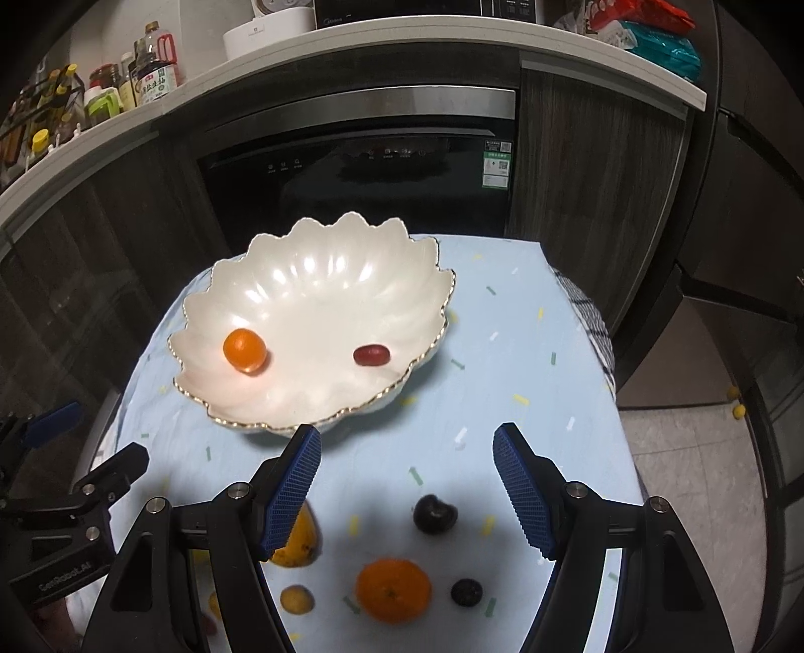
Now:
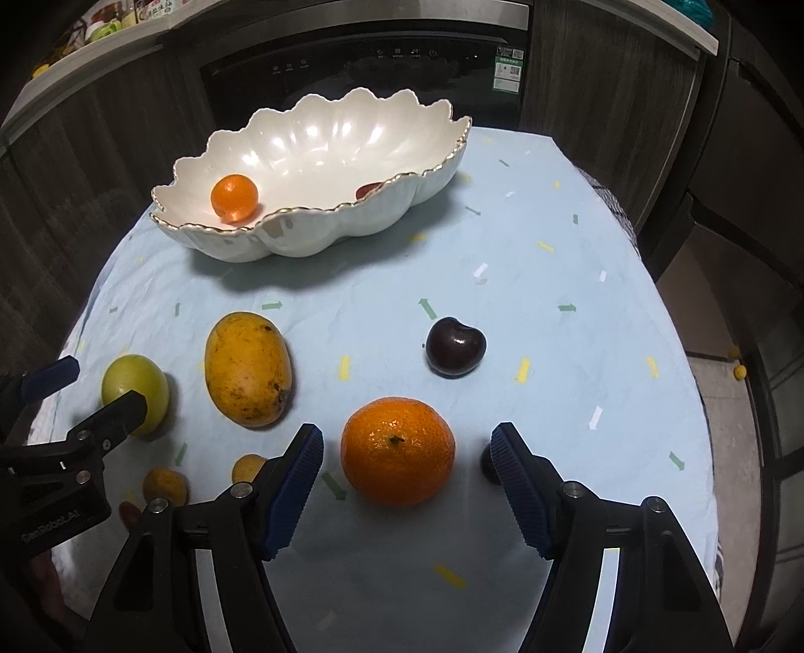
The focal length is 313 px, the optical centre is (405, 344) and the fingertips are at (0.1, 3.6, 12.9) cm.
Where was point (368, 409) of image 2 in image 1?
[371, 568]
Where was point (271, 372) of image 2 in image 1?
[303, 539]
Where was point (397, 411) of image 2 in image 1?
[391, 572]
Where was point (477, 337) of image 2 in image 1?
[450, 511]
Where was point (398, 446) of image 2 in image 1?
[393, 597]
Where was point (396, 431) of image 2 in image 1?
[392, 586]
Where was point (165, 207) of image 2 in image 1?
[182, 360]
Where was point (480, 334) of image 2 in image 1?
[453, 508]
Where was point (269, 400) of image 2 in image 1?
[302, 556]
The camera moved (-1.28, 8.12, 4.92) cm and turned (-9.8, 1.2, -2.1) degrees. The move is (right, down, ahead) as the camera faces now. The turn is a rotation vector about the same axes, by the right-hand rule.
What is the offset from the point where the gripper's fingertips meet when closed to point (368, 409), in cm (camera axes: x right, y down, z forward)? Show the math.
Match in image 1: (371, 568)
Lens distortion: too large to triangulate
Depth by eye ≈ 12.2 cm
Right of the camera = (x − centre x) × depth ÷ focal length = (368 − 405) × 12.2 ÷ 313 = -1.4 cm
Down from the camera = (y − centre y) × depth ÷ focal length = (409 − 344) × 12.2 ÷ 313 = 2.5 cm
Offset = (right, down, depth) − fingertips = (-1.4, 2.5, 12.2) − (0.1, 3.6, 12.9) = (-1.5, -1.1, -0.7) cm
Between the fingers? maybe
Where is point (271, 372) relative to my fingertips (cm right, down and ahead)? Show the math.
Match in image 1: (303, 539)
Lens distortion: too large to triangulate
Depth by eye ≈ 13.5 cm
Right of the camera ≈ -6.2 cm
Down from the camera ≈ 1.3 cm
Offset = (right, down, depth) − fingertips = (-6.2, 1.3, 13.5) − (0.1, 3.6, 12.9) = (-6.3, -2.3, 0.6) cm
Between the fingers? no
